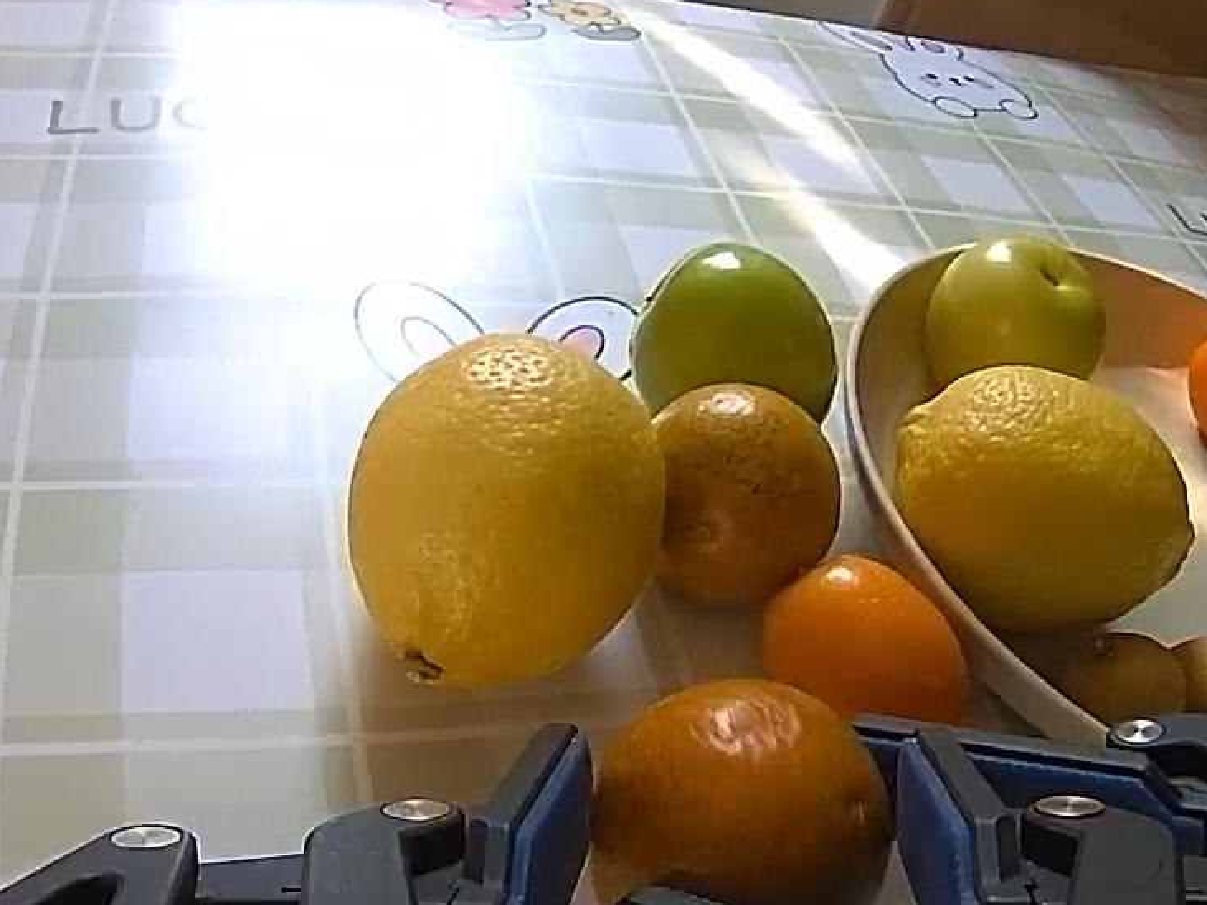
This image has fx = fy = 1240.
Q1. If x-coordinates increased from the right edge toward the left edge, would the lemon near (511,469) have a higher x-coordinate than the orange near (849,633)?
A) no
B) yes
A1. B

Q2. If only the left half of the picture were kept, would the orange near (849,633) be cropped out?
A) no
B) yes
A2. B

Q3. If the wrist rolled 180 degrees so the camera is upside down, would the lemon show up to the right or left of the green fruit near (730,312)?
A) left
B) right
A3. B

